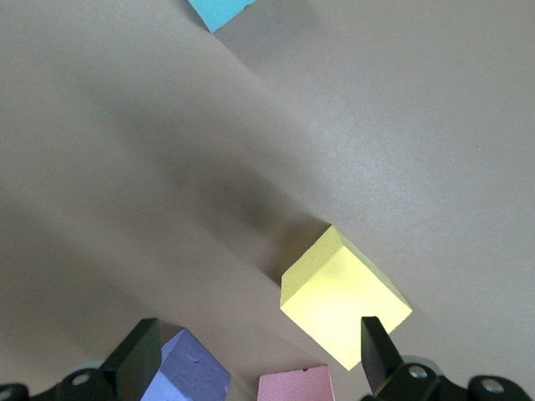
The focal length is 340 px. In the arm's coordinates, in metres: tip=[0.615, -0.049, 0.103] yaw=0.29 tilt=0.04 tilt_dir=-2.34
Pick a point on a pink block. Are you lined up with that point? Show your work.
Pink block: at (304, 387)
Going straight down, the gripper lands at: (273, 253)
Offset right in the image ≈ 0.023 m
Offset up in the image ≈ -0.100 m
Image right, in the arm's axes = (cos(yaw), sin(yaw)) = (cos(0.29), sin(0.29)) = (0.958, 0.286)
Image up, in the arm's axes = (-sin(yaw), cos(yaw)) = (-0.286, 0.958)
Move = offset right · image right + offset up · image up = 0.023 · (0.958, 0.286) + (-0.100) · (-0.286, 0.958) = (0.051, -0.089) m
Goal = tip + move = (0.615, -0.049) + (0.051, -0.089) = (0.666, -0.138) m
Length of the move = √(0.051² + (-0.089)²) = 0.103 m
Lined up (within 0.02 m)? 0.103 ≥ 0.02, so no
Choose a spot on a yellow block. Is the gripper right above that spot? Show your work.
Yellow block: at (333, 287)
Going straight down, the gripper lands at: (273, 253)
Offset right in the image ≈ 0.041 m
Offset up in the image ≈ -0.004 m
Image right, in the arm's axes = (cos(yaw), sin(yaw)) = (cos(0.29), sin(0.29)) = (0.958, 0.286)
Image up, in the arm's axes = (-sin(yaw), cos(yaw)) = (-0.286, 0.958)
Move = offset right · image right + offset up · image up = 0.041 · (0.958, 0.286) + (-0.004) · (-0.286, 0.958) = (0.040, 0.008) m
Goal = tip + move = (0.615, -0.049) + (0.040, 0.008) = (0.655, -0.041) m
Length of the move = √(0.040² + 0.008²) = 0.041 m
Lined up (within 0.02 m)? 0.041 ≥ 0.02, so no
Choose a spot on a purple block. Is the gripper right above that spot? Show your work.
Purple block: at (190, 378)
Going straight down, the gripper lands at: (273, 253)
Offset right in the image ≈ -0.060 m
Offset up in the image ≈ -0.083 m
Image right, in the arm's axes = (cos(yaw), sin(yaw)) = (cos(0.29), sin(0.29)) = (0.958, 0.286)
Image up, in the arm's axes = (-sin(yaw), cos(yaw)) = (-0.286, 0.958)
Move = offset right · image right + offset up · image up = -0.060 · (0.958, 0.286) + (-0.083) · (-0.286, 0.958) = (-0.034, -0.097) m
Goal = tip + move = (0.615, -0.049) + (-0.034, -0.097) = (0.581, -0.146) m
Length of the move = √((-0.034)² + (-0.097)²) = 0.103 m
Lined up (within 0.02 m)? 0.103 ≥ 0.02, so no
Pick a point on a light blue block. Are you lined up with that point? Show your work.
Light blue block: at (217, 3)
Going straight down, the gripper lands at: (273, 253)
Offset right in the image ≈ -0.032 m
Offset up in the image ≈ 0.176 m
Image right, in the arm's axes = (cos(yaw), sin(yaw)) = (cos(0.29), sin(0.29)) = (0.958, 0.286)
Image up, in the arm's axes = (-sin(yaw), cos(yaw)) = (-0.286, 0.958)
Move = offset right · image right + offset up · image up = -0.032 · (0.958, 0.286) + 0.176 · (-0.286, 0.958) = (-0.081, 0.159) m
Goal = tip + move = (0.615, -0.049) + (-0.081, 0.159) = (0.534, 0.110) m
Length of the move = √((-0.081)² + 0.159²) = 0.178 m
Lined up (within 0.02 m)? 0.178 ≥ 0.02, so no
